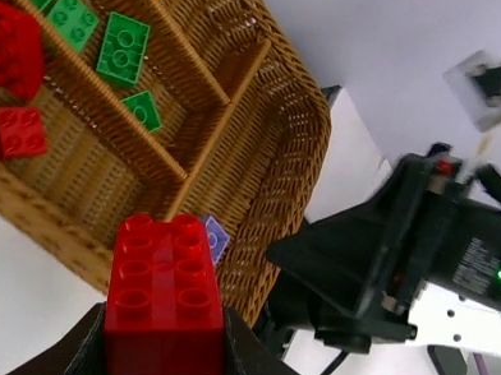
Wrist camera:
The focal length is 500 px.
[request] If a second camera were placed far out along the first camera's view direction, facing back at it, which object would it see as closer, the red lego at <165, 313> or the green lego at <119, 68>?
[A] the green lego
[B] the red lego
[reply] [A] the green lego
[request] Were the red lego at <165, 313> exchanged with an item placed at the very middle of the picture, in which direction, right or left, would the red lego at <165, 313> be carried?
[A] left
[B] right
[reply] [B] right
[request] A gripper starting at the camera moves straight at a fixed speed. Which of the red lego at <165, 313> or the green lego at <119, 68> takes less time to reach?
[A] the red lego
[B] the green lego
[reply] [A] the red lego
